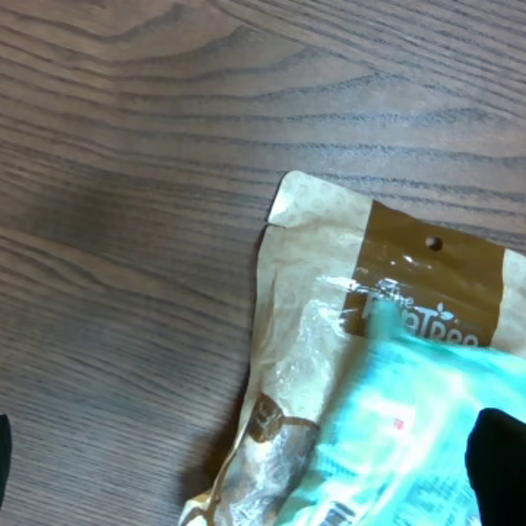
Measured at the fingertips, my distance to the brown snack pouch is 13.5 cm.
